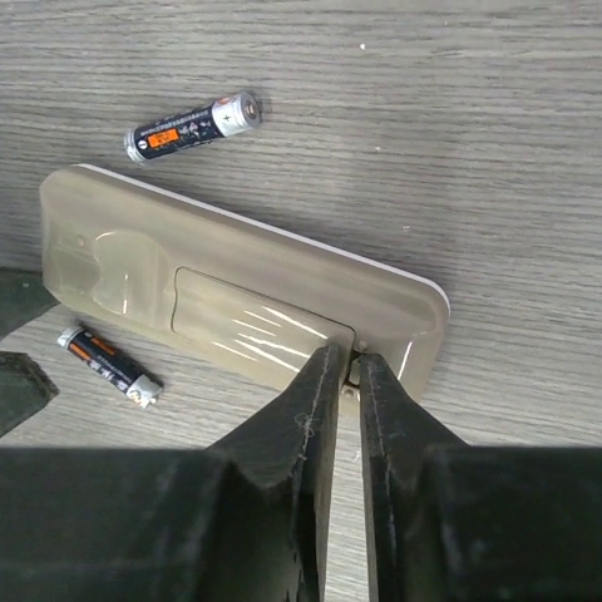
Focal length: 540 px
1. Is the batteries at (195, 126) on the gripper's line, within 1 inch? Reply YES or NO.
NO
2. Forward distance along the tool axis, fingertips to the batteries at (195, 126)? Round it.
Approx. 2 inches.
